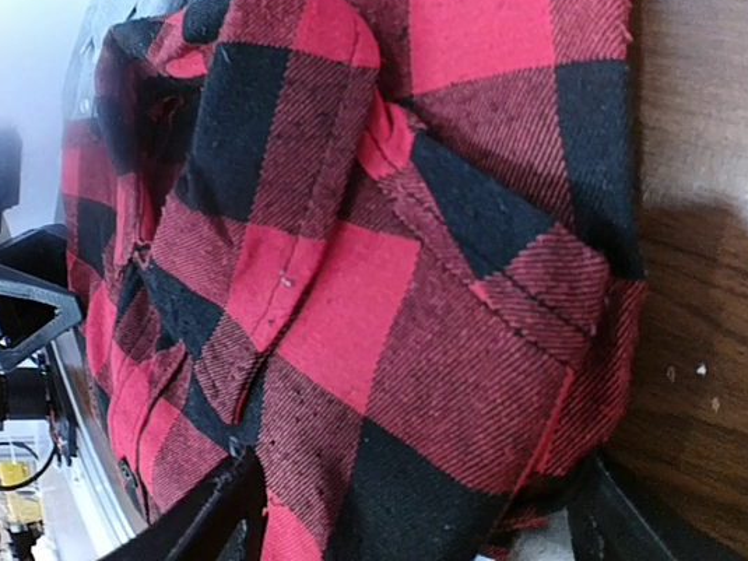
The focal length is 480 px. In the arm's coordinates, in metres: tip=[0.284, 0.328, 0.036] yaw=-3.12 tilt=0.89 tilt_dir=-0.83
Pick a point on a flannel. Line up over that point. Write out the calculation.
Flannel: pixel (354, 260)
Spot straight below the gripper: (417, 476)
Offset right in the picture ≈ -0.012 m
Offset up in the picture ≈ 0.048 m
Picture right, in the arm's axes = (cos(yaw), sin(yaw)) = (cos(-3.12), sin(-3.12)) = (-1.000, -0.022)
Picture up, in the arm's axes = (-sin(yaw), cos(yaw)) = (0.022, -1.000)
Move = offset right × picture right + offset up × picture up = -0.012 × (-1.000, -0.022) + 0.048 × (0.022, -1.000) = (0.013, -0.048) m
Goal = tip + move = (0.284, 0.328) + (0.013, -0.048) = (0.297, 0.280) m
Distance to move = √(0.013² + (-0.048)²) = 0.050 m
Lined up to begin with (within 0.02 m)? 0.050 ≥ 0.02, so no
